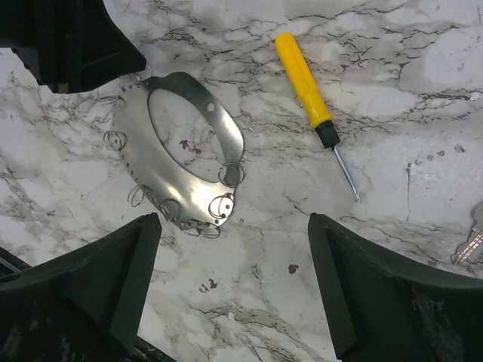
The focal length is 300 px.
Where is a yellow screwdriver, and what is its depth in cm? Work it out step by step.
Pixel: (289, 52)
Edge pixels: (279, 36), (358, 195)
Size in pixels = √((358 − 279)² + (195 − 36)²) = 178 px
Real size ≈ 14.2 cm
Depth = focal length × real size / size in pixels = 300 × 14.2 / 178 = 23.9 cm
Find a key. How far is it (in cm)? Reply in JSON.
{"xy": [465, 249], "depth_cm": 20.9}
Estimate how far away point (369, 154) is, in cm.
23.0
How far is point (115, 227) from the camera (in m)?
0.32
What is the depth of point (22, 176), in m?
0.37
